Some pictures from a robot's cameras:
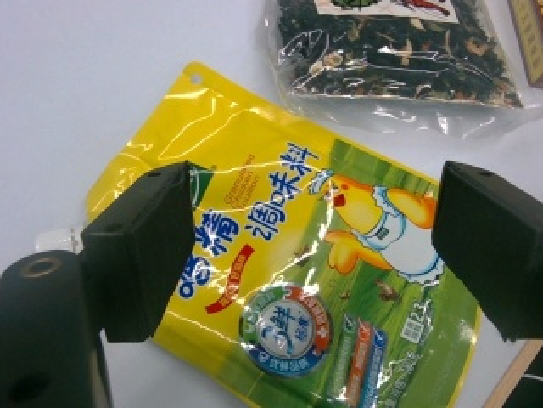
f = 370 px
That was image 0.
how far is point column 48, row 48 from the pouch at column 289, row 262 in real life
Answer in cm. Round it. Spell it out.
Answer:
twenty-one centimetres
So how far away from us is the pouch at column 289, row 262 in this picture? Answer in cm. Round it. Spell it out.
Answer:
eighteen centimetres
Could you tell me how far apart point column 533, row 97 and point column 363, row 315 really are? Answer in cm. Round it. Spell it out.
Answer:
twenty-two centimetres
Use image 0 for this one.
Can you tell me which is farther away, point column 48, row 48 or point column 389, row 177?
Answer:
point column 48, row 48
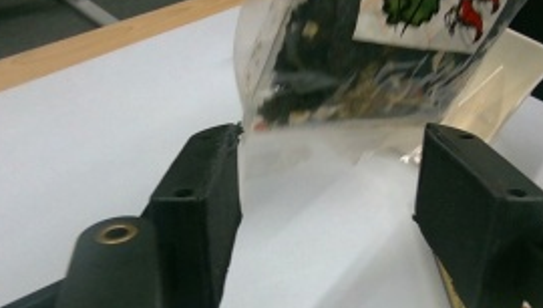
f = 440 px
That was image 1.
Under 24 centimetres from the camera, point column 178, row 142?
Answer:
nope
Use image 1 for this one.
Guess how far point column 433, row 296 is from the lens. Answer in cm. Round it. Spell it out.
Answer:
twenty-nine centimetres
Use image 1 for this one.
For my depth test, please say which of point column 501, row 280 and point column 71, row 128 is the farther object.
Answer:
point column 71, row 128
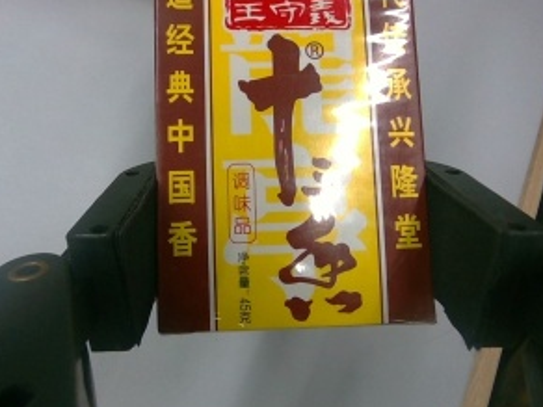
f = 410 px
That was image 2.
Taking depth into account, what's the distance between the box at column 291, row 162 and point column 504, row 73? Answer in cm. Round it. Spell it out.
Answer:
sixteen centimetres
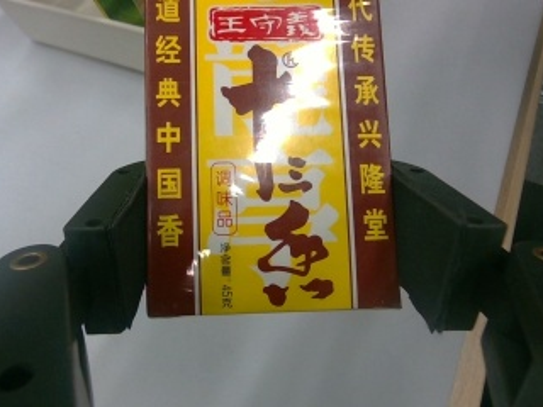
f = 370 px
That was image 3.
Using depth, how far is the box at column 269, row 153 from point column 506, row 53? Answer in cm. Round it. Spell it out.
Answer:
twenty-four centimetres
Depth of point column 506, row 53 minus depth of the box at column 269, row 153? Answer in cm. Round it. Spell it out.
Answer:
seventeen centimetres
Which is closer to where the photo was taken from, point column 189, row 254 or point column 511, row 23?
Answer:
point column 189, row 254
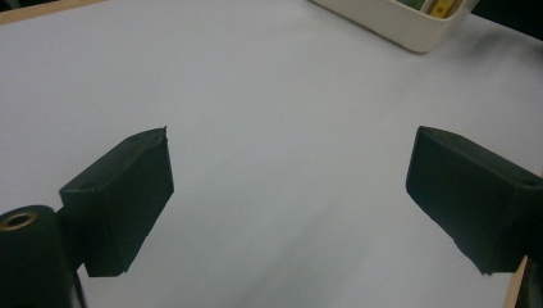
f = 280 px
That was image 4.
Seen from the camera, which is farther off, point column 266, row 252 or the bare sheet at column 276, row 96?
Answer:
the bare sheet at column 276, row 96
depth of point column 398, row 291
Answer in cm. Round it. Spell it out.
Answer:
seventeen centimetres
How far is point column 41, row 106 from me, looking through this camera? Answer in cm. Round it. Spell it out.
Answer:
twenty-three centimetres
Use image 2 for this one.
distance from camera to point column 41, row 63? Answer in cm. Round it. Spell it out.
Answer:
twenty centimetres
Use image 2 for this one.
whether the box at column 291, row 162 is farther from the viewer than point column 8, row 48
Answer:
nope
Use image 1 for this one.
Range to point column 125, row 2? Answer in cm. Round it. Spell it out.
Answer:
one hundred eighty-eight centimetres
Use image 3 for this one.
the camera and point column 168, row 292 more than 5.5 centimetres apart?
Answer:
yep
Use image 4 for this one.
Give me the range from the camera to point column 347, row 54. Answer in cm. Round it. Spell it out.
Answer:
thirty-five centimetres
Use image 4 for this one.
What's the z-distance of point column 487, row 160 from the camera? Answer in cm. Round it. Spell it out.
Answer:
seven centimetres
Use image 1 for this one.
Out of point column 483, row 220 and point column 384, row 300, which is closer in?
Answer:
point column 483, row 220
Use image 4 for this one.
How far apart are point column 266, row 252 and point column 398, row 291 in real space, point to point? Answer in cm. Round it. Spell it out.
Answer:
eight centimetres
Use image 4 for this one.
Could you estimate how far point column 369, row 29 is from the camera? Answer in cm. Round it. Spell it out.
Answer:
thirty-nine centimetres
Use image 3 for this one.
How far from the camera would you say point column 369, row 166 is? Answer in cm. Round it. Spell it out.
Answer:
eight centimetres
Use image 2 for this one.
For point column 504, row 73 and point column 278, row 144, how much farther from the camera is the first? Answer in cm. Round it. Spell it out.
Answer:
eleven centimetres
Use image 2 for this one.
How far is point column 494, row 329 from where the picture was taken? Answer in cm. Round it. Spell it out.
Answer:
seven centimetres
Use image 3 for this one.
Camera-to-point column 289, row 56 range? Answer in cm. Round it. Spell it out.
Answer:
eight centimetres
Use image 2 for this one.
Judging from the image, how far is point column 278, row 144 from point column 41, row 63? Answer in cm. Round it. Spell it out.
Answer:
seventeen centimetres
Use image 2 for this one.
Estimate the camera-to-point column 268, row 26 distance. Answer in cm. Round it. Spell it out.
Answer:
eight centimetres
